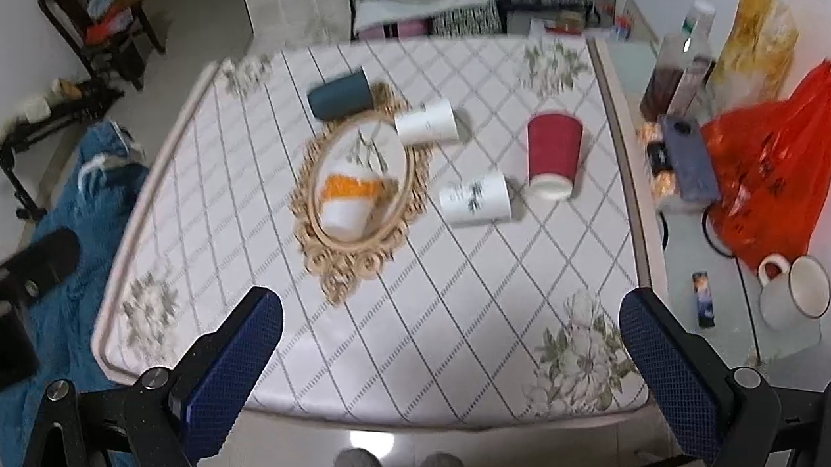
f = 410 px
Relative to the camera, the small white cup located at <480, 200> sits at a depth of 53.6 cm.
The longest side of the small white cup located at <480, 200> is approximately 9.4 cm.
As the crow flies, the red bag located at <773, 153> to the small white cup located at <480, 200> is 42.5 cm.
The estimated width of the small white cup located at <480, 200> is 5.9 cm.
